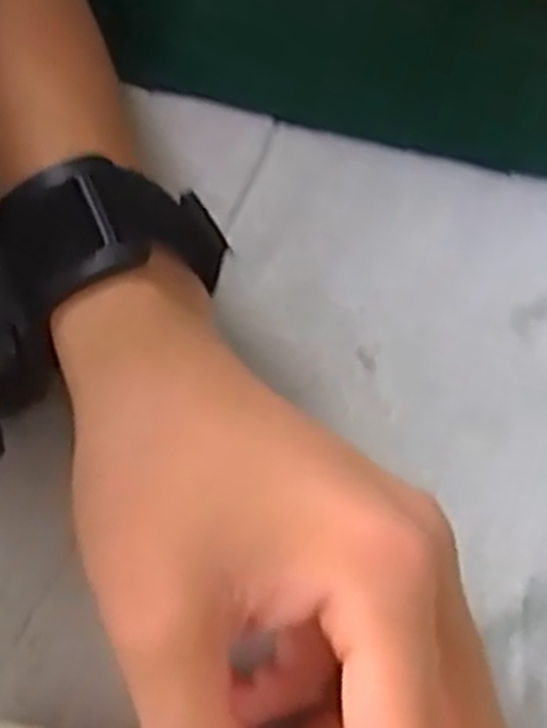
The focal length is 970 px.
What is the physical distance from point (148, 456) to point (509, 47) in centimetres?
24.4

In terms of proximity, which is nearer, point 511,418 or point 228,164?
point 511,418

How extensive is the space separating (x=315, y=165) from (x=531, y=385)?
0.321 ft

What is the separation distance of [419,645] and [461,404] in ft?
0.327

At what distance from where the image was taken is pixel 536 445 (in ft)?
0.907

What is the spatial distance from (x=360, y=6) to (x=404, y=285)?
0.478ft

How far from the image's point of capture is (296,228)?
11.85 inches

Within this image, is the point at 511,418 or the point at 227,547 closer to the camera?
the point at 227,547

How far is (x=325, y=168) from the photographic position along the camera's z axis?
1.033 feet

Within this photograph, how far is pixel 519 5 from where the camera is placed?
0.364 metres

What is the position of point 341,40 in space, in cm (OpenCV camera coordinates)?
(2.8, -13.5, 39.4)

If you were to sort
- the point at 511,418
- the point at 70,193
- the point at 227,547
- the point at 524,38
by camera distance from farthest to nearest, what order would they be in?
the point at 524,38, the point at 511,418, the point at 70,193, the point at 227,547

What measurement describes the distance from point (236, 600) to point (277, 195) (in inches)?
5.94

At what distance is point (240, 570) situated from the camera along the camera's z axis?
19.6cm

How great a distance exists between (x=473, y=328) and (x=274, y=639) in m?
0.109

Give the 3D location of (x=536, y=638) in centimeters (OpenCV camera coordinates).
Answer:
(6.6, 6.9, 25.8)

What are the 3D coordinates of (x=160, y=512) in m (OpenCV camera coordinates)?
(-0.024, 0.031, 0.204)

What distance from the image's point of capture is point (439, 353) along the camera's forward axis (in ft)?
0.943

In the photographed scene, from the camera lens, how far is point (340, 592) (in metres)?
0.193

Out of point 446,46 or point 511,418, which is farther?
point 446,46

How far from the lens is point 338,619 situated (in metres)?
0.194

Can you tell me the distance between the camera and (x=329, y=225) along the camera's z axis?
0.991ft

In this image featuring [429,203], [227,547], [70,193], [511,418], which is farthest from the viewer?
[429,203]
